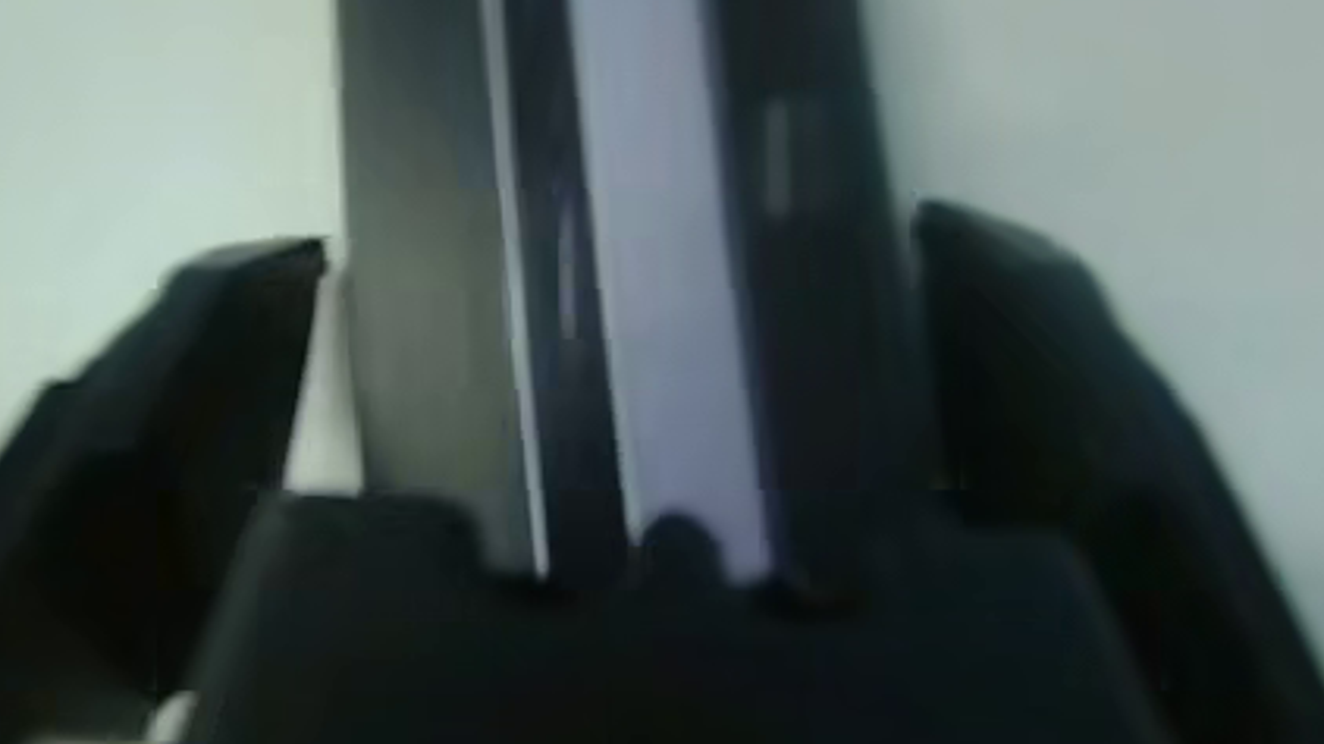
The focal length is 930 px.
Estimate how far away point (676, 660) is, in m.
0.053
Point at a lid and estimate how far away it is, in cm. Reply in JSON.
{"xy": [660, 152], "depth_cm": 10.1}
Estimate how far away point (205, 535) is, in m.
0.094
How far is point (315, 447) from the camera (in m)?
0.130
